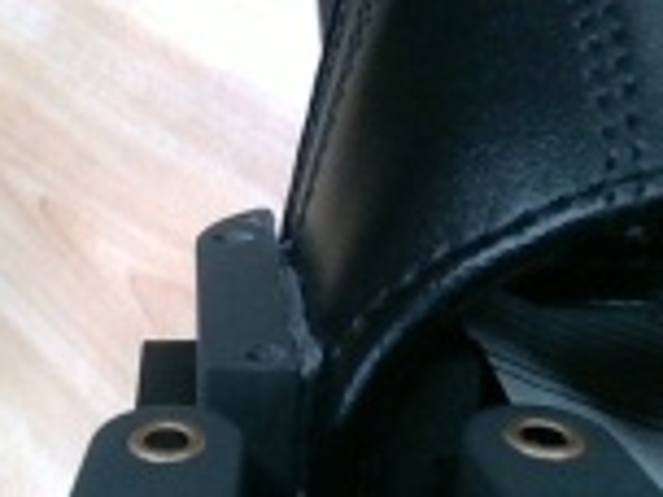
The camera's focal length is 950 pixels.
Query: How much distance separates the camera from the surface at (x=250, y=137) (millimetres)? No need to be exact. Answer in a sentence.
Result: The depth is 355 millimetres.
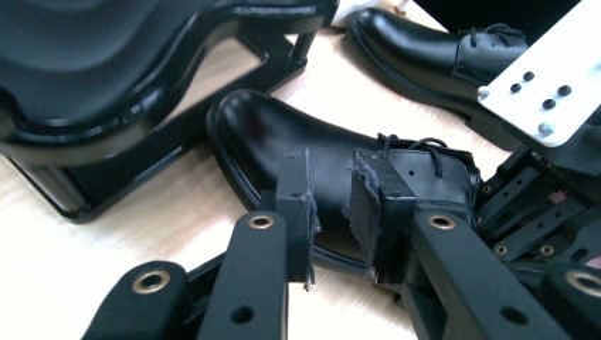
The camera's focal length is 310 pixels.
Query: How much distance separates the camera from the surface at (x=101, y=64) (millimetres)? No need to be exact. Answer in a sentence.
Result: The depth is 147 millimetres.
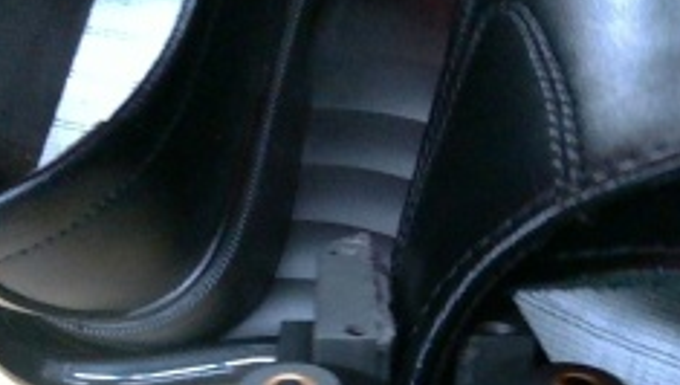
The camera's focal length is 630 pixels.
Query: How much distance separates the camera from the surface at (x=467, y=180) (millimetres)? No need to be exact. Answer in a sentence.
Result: The depth is 84 millimetres.
